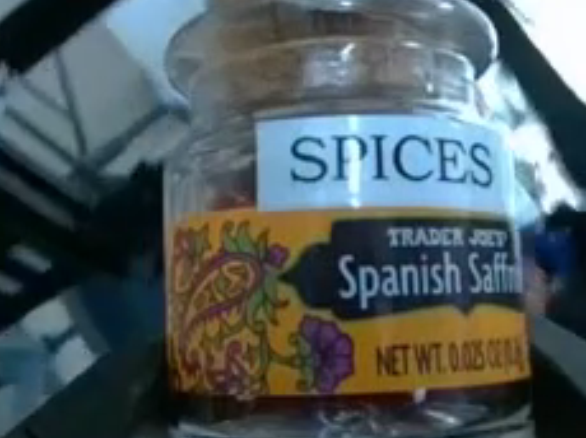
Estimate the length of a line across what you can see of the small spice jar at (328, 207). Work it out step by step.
True span ≈ 3.5 cm
Endpoints: (168, 217), (516, 197)
Apparent span = sqrt((516 - 168)^2 + (217 - 197)^2) = 349 px
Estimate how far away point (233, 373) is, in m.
0.074
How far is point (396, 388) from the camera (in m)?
0.072
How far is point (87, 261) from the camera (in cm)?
80.1
